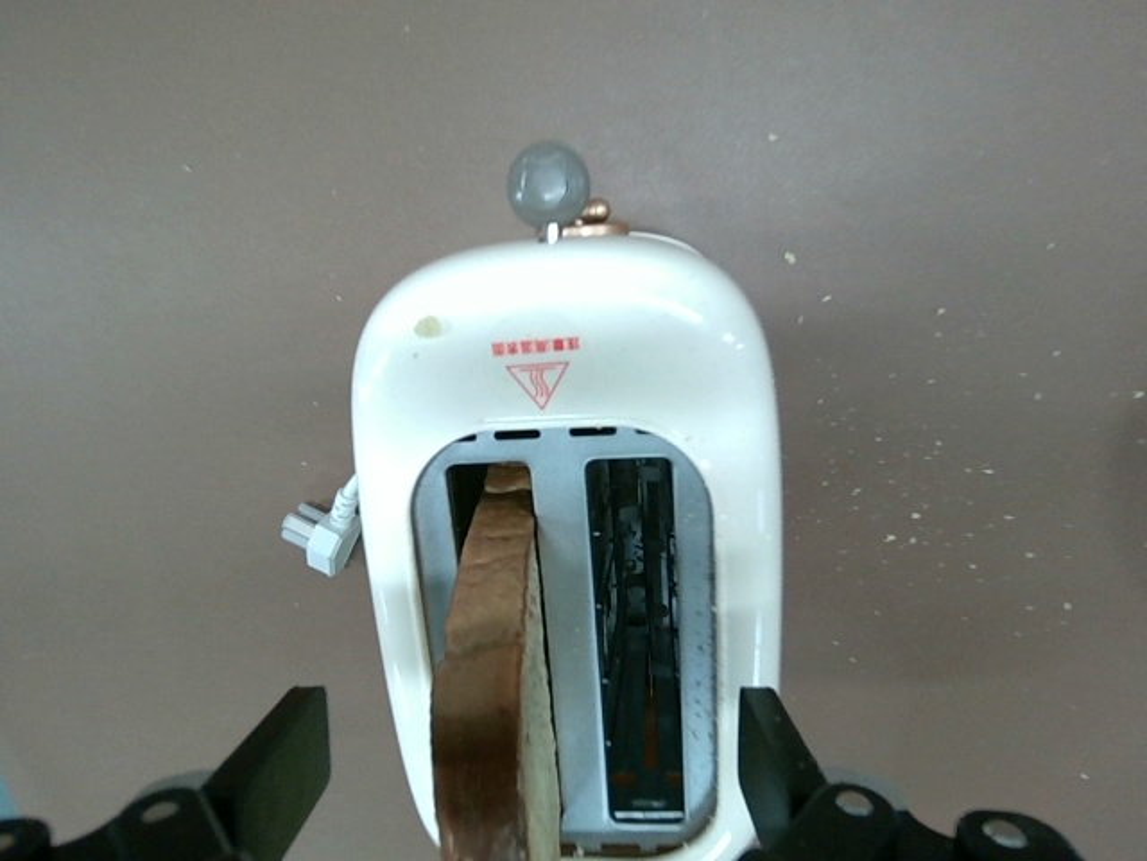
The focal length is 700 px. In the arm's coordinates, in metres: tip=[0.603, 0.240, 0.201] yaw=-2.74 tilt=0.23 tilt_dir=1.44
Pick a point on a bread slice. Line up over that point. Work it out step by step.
Bread slice: pixel (495, 673)
Going straight down, the gripper lands at: (535, 700)
Error right in the picture: about -0.009 m
Error up in the picture: about 0.006 m
Picture right, in the arm's axes = (cos(yaw), sin(yaw)) = (cos(-2.74), sin(-2.74)) = (-0.920, -0.391)
Picture up, in the arm's axes = (-sin(yaw), cos(yaw)) = (0.391, -0.920)
Move = error right * picture right + error up * picture up = -0.009 * (-0.920, -0.391) + 0.006 * (0.391, -0.920) = (0.011, -0.002) m
Goal = tip + move = (0.603, 0.240) + (0.011, -0.002) = (0.614, 0.238) m
Length of the move = sqrt(0.011^2 + (-0.002)^2) = 0.011 m
Lined up already (within 0.02 m)? 0.011 < 0.02, so yes
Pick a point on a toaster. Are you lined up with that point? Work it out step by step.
Toaster: pixel (570, 539)
Going straight down, the gripper lands at: (535, 700)
Error right in the picture: about 0.001 m
Error up in the picture: about 0.016 m
Picture right, in the arm's axes = (cos(yaw), sin(yaw)) = (cos(-2.74), sin(-2.74)) = (-0.920, -0.391)
Picture up, in the arm's axes = (-sin(yaw), cos(yaw)) = (0.391, -0.920)
Move = error right * picture right + error up * picture up = 0.001 * (-0.920, -0.391) + 0.016 * (0.391, -0.920) = (0.005, -0.015) m
Goal = tip + move = (0.603, 0.240) + (0.005, -0.015) = (0.608, 0.225) m
Length of the move = sqrt(0.005^2 + (-0.015)^2) = 0.016 m
Lined up (within 0.02 m)? 0.016 < 0.02, so yes
